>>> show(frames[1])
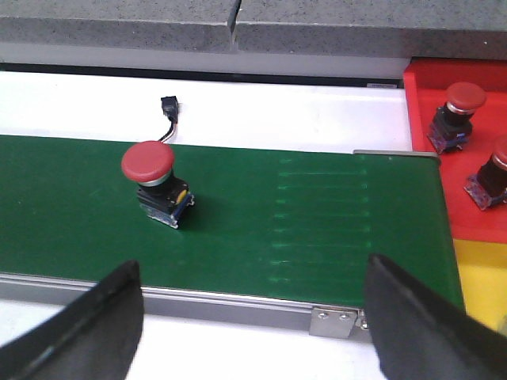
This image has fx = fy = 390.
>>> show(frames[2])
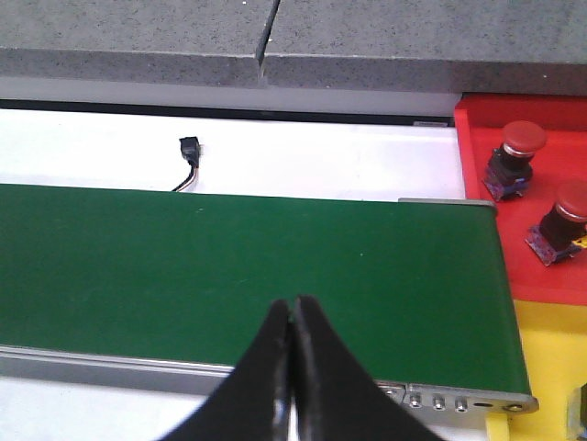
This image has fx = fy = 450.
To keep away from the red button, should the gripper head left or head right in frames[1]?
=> right
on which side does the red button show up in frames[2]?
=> right
